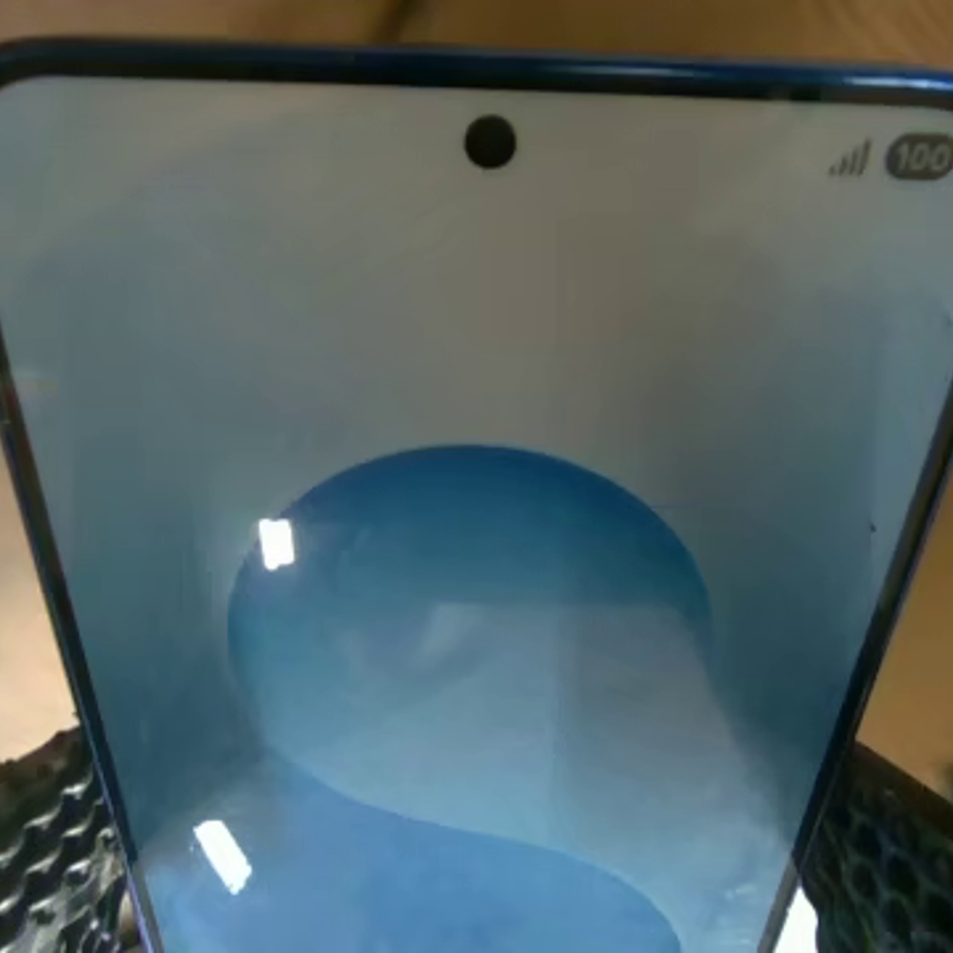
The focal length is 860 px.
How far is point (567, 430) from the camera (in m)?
0.074
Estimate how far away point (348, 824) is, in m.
0.093
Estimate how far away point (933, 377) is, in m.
0.069
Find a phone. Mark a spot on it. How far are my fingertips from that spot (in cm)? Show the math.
Where the fingertips would meet: pixel (476, 783), depth ≈ 9.5 cm
Phone: pixel (485, 340), depth ≈ 6.9 cm
Forward = object depth - fingertip depth = 6.9 - 9.5 = -2.6 cm
Right of the fingertips ≈ 0.1 cm
Down from the fingertips ≈ -4.5 cm
Total distance = √(forward² + right² + down²) = √((-2.6)² + 0.1² + (-4.5)²) = 5.2 cm
